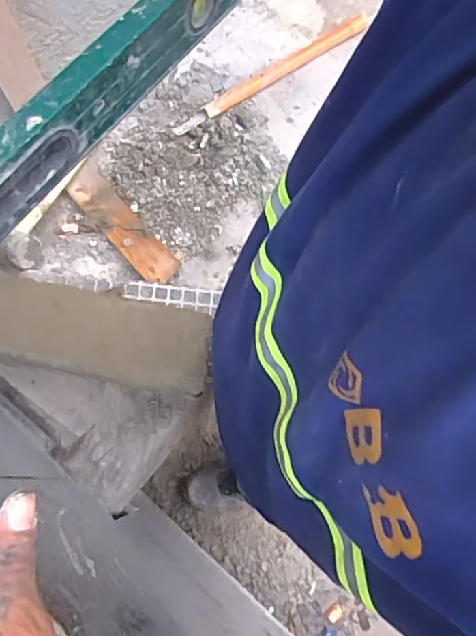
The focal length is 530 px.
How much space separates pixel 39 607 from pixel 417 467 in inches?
7.37

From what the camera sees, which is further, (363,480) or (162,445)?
(162,445)

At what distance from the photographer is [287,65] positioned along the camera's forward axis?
936mm

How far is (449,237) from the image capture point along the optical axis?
0.665 feet

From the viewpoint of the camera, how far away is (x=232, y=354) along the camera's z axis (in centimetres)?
54.6

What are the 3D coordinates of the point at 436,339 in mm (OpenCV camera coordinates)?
(76, 7, 212)

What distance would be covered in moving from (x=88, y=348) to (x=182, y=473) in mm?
851

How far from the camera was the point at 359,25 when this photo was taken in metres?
0.976

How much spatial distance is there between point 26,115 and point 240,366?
30.1 centimetres

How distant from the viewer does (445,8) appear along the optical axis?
0.713ft

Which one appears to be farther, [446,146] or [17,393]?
[17,393]

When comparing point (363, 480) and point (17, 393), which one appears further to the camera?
point (17, 393)

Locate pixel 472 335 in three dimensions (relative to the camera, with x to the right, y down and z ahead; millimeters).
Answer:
(84, 5, 199)

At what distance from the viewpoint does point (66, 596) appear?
1.108ft

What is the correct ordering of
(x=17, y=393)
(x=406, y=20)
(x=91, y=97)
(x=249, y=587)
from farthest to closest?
(x=249, y=587)
(x=17, y=393)
(x=91, y=97)
(x=406, y=20)

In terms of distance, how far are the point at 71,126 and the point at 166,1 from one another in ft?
0.369

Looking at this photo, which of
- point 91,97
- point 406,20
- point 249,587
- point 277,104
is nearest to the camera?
point 406,20

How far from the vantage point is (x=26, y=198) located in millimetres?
339

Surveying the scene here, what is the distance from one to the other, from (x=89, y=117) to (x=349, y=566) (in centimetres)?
35.3

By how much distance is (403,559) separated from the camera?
0.267 m

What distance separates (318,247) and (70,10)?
62.8 centimetres

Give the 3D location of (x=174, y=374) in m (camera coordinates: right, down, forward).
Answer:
(-0.077, 0.065, 0.649)

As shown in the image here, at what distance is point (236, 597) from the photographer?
1.350 metres
